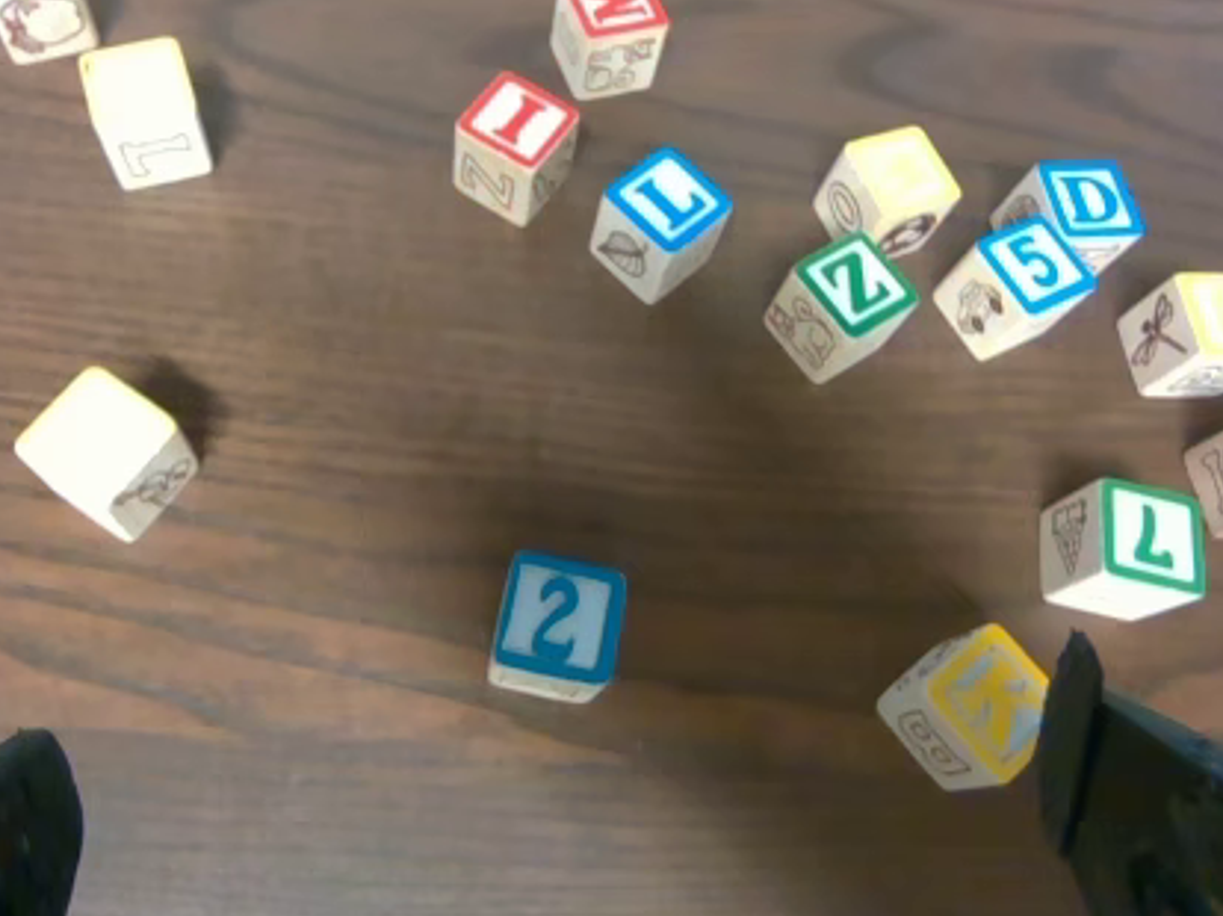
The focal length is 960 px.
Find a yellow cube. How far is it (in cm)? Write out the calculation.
Location: (887, 199)
Edge pixels: (853, 144), (915, 248)
Size in the image = √((915 - 853)² + (248 - 144)²) = 121 px
True size ≈ 4.2 cm
Depth = focal length × true size / size in the image = 960 × 4.2 / 121 = 33.3 cm
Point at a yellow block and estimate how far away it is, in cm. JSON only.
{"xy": [994, 681], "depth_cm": 24.5}
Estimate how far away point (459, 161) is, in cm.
31.2
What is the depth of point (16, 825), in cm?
8.4
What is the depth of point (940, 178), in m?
0.310
